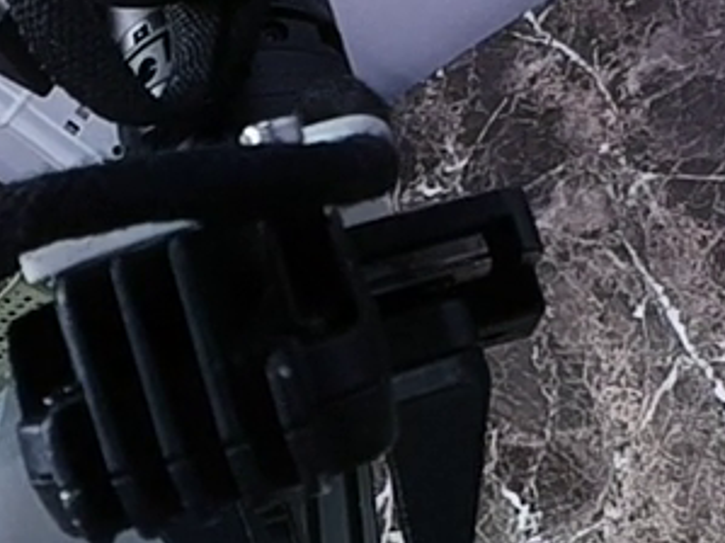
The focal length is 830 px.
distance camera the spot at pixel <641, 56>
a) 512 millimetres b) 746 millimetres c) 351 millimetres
a
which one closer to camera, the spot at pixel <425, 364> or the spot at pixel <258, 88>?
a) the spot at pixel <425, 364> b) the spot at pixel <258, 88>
a
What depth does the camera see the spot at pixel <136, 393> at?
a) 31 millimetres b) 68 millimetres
b
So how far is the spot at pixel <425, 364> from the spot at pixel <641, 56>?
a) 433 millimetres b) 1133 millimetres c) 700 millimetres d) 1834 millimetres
a
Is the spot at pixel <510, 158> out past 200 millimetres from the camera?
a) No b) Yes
b
